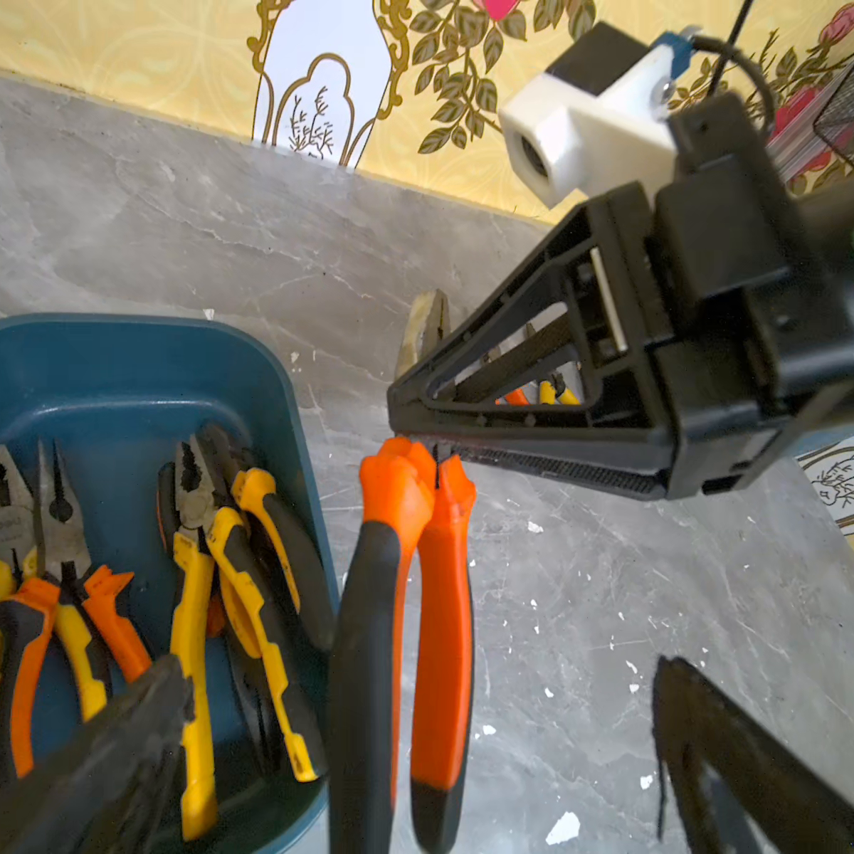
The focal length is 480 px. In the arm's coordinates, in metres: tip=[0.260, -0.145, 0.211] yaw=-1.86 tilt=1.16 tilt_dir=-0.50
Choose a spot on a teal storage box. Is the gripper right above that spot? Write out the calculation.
Teal storage box: at (99, 371)
Spot straight below the gripper: (251, 747)
Offset right in the image ≈ -0.121 m
Offset up in the image ≈ 0.166 m
Image right, in the arm's axes = (cos(yaw), sin(yaw)) = (cos(-1.86), sin(-1.86)) = (-0.285, -0.958)
Image up, in the arm's axes = (-sin(yaw), cos(yaw)) = (0.958, -0.285)
Move = offset right × image right + offset up × image up = -0.121 × (-0.285, -0.958) + 0.166 × (0.958, -0.285) = (0.194, 0.069) m
Target = tip + move = (0.260, -0.145) + (0.194, 0.069) = (0.454, -0.076) m
Length of the move = √(0.194² + 0.069²) = 0.206 m
Lined up (within 0.02 m)? 0.206 ≥ 0.02, so no
